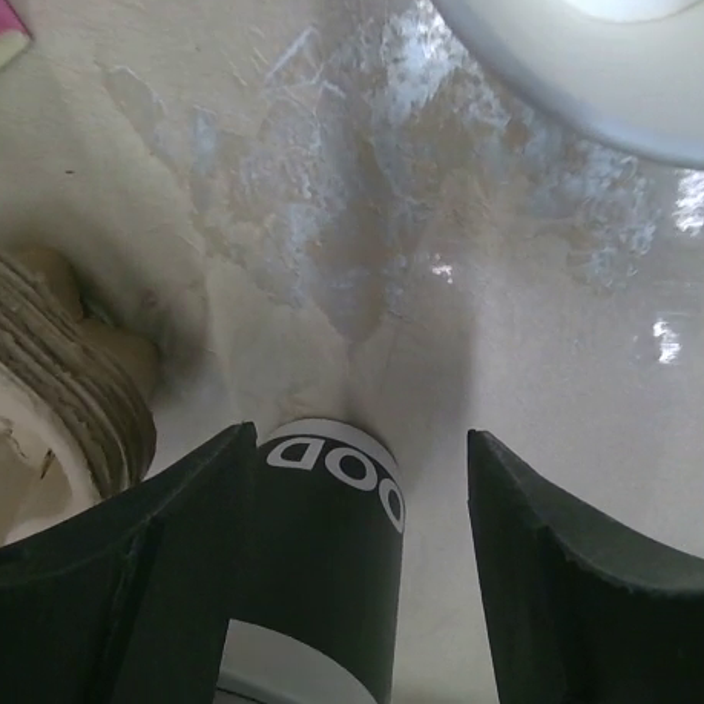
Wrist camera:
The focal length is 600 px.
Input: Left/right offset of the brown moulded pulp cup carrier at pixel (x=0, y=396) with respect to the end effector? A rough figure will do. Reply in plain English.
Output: The side-to-side move that centers the gripper on the brown moulded pulp cup carrier at pixel (x=0, y=396) is 9 cm left.
